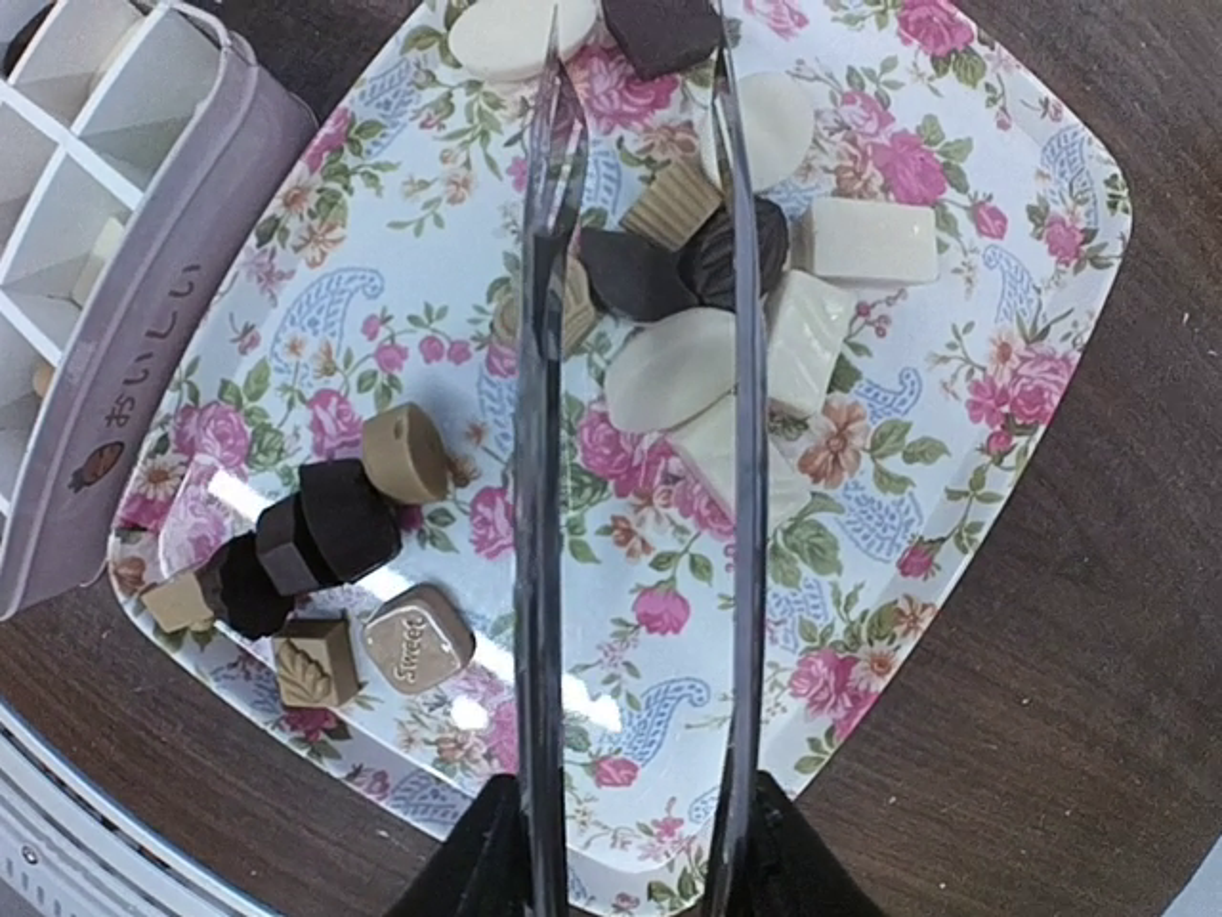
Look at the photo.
<question>What's the length of the vector from the white divided box located at (111,77) to the pink floral tray located at (358,297)?</question>
<answer>9.5 cm</answer>
<question>How wide is the dark chocolate located at (634,272), for grasping purposes?</question>
<answer>2.4 cm</answer>
<question>Range to the dark chocolate located at (634,272)?</question>
<answer>15.2 cm</answer>
<question>depth from camera for the white divided box located at (111,77)</question>
<answer>11.0 cm</answer>
